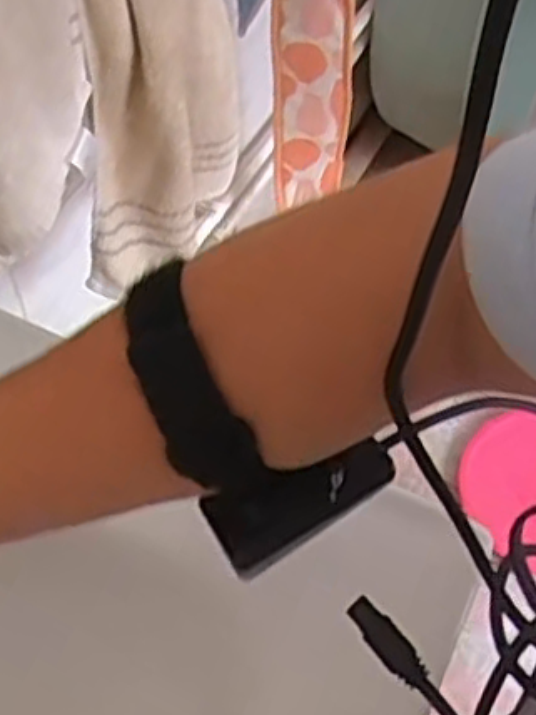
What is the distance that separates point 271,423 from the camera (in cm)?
31.1

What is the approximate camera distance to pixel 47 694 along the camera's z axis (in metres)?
0.45

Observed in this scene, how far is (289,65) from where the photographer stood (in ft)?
3.30

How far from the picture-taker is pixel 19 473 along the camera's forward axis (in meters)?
0.33

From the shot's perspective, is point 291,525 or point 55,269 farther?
point 55,269

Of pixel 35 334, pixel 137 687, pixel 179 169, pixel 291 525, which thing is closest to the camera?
pixel 291 525

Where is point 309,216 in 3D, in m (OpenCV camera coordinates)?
(0.013, -0.045, 0.305)

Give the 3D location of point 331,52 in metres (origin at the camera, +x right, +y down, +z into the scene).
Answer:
(0.065, -0.316, 0.976)

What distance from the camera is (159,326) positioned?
30.3 cm

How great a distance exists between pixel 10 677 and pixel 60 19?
357 mm

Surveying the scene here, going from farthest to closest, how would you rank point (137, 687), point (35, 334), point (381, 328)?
point (35, 334)
point (137, 687)
point (381, 328)

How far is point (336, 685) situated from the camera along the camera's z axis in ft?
1.47

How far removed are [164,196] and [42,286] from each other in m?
0.30

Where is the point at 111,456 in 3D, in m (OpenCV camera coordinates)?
(-0.051, 0.032, 0.327)

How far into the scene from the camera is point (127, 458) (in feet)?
1.07

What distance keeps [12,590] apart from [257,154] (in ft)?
2.82

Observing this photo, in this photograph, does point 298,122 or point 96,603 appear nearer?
point 96,603

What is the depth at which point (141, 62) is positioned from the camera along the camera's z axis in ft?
2.08

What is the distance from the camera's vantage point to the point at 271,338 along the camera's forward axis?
297mm

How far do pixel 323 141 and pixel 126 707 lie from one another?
764 millimetres

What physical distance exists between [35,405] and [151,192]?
0.44 metres

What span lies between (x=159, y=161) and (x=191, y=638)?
377 mm

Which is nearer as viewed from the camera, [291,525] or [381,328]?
[381,328]
